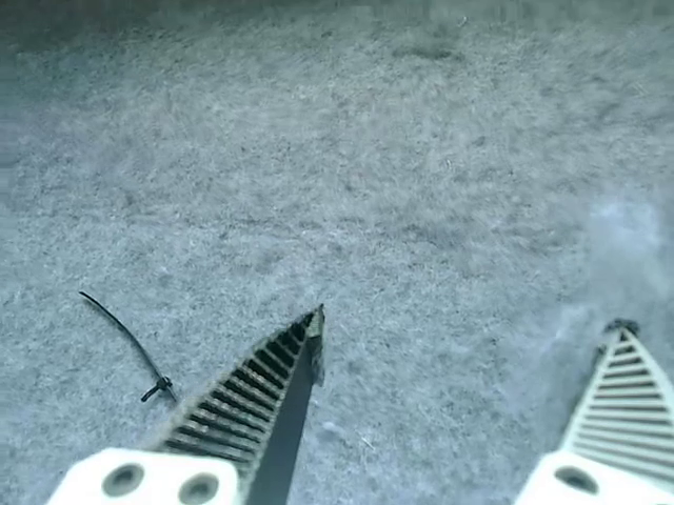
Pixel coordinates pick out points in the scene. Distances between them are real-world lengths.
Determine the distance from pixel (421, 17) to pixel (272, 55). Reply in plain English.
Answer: About 0.095 m.
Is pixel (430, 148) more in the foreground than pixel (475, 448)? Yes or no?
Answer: no
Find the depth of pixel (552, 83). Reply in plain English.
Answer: 0.241 m or so.
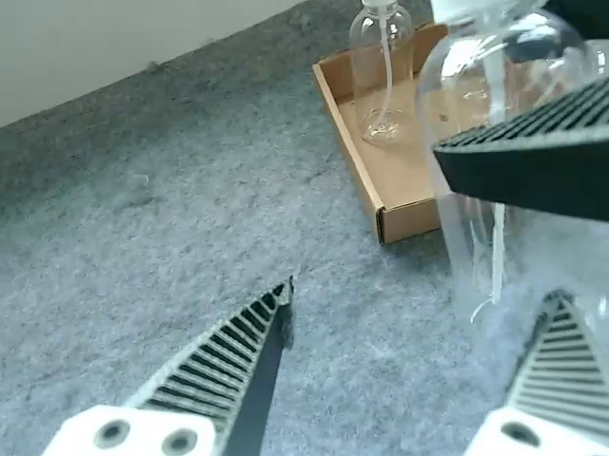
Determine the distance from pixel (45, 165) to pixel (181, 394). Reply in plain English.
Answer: About 0.390 m.
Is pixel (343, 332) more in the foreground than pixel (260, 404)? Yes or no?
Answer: no
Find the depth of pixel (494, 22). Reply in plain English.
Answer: 0.106 m or so.
